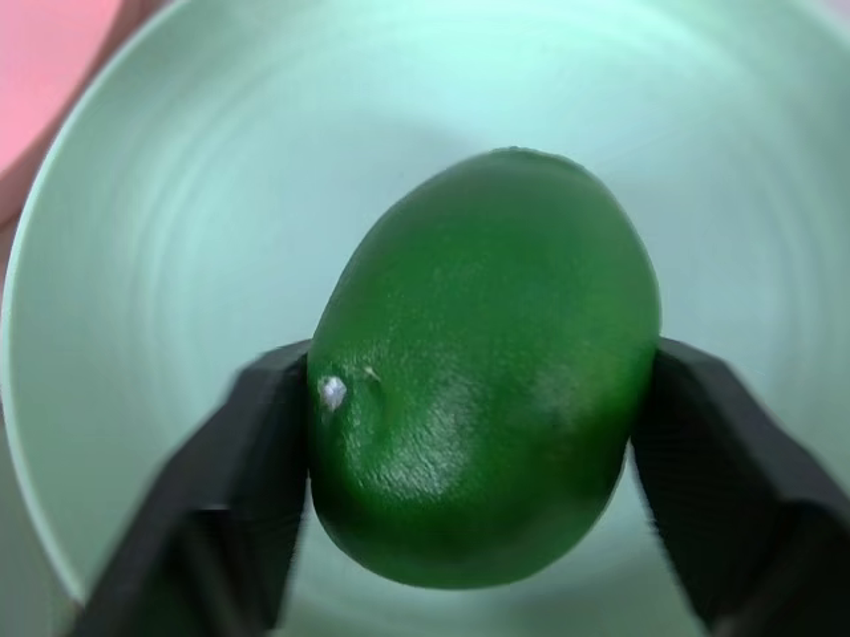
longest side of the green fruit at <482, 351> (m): 0.072
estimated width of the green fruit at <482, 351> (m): 0.050
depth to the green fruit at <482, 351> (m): 0.070
